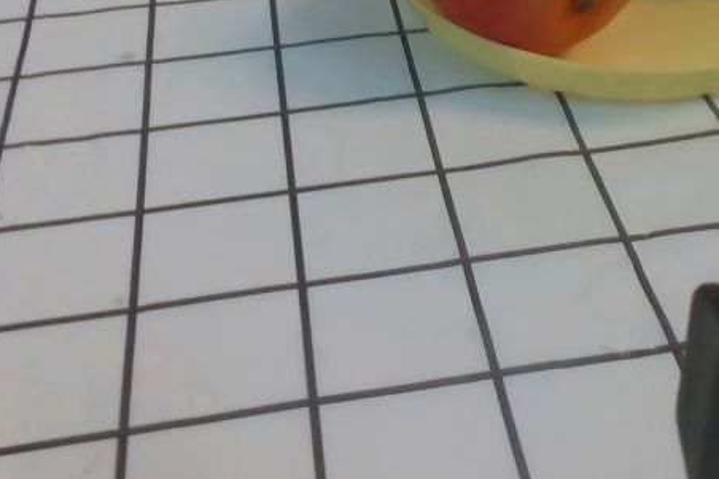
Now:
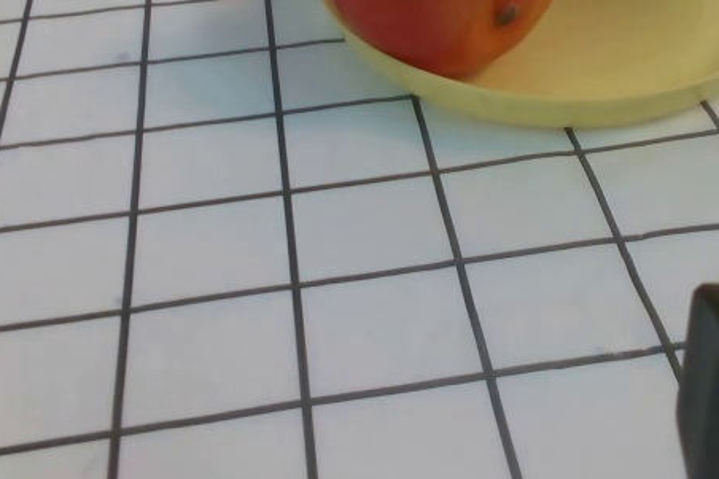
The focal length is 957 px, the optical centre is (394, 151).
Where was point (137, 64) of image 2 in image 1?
[142, 63]
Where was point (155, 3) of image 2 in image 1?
[159, 3]
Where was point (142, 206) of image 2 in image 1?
[148, 205]
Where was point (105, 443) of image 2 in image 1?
[112, 442]
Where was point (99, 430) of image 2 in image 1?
[106, 429]
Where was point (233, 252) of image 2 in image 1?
[239, 251]
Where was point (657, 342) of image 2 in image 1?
[664, 341]
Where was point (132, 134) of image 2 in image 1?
[138, 133]
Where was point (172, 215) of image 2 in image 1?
[178, 214]
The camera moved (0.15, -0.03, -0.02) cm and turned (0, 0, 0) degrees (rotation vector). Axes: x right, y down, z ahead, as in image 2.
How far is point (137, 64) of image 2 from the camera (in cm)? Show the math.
Same point in image 1: (142, 63)
Lens distortion: small
With the camera's turn undone = (142, 63) rotated by (0, 0, 0) degrees = (142, 63)
Disparity in x = 142 - 137 = 5 px, too small to triangulate
Estimated depth ≈ 34.7 cm
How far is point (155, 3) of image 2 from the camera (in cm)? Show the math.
Same point in image 1: (159, 3)
Lens distortion: small
With the camera's turn undone = (159, 3) rotated by (0, 0, 0) degrees = (159, 3)
Disparity in x = 159 - 155 = 4 px, too small to triangulate
Estimated depth ≈ 37.5 cm
